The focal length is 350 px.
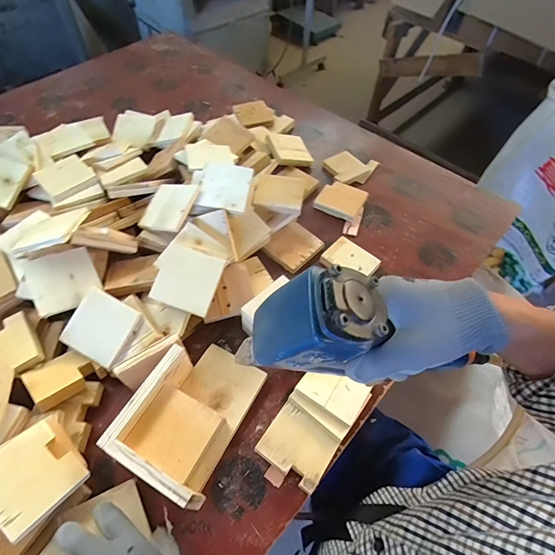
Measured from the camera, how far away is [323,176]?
799 mm

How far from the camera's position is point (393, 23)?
128.1 cm

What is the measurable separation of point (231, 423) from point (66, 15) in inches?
78.97

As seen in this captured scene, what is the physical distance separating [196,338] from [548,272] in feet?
3.398

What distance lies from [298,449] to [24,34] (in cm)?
219.2

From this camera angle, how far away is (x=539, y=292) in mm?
1387

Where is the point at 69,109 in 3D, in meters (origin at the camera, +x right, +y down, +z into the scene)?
(-0.536, -0.433, 0.895)

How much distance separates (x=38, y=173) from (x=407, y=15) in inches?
50.43

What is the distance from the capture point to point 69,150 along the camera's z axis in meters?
0.724

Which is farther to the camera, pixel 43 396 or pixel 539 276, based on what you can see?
pixel 539 276

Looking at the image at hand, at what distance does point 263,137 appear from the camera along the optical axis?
2.569ft

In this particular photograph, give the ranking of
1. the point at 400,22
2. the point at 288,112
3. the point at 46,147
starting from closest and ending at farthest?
the point at 46,147 < the point at 288,112 < the point at 400,22

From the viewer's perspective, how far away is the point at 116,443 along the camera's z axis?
400 millimetres

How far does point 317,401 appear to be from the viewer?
490 millimetres

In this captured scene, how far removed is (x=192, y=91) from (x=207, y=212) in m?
0.548

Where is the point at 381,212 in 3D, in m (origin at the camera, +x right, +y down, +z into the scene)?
(0.220, -0.138, 0.740)

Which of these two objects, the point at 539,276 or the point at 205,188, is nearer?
the point at 205,188

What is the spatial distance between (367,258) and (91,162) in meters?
0.575

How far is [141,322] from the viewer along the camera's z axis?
0.515 metres

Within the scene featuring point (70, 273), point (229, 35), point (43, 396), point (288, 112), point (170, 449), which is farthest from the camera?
point (229, 35)

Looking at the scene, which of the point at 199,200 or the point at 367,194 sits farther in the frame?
the point at 367,194

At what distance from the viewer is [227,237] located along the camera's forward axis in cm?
58.2

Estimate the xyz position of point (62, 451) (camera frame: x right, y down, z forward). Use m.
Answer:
(-0.263, 0.214, 0.426)
